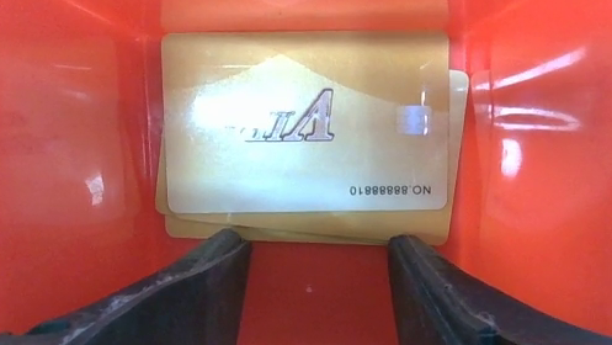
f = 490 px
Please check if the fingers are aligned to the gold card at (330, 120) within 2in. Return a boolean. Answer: true
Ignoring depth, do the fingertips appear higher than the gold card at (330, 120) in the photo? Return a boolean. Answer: false
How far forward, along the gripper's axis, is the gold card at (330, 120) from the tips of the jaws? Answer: about 2.5cm
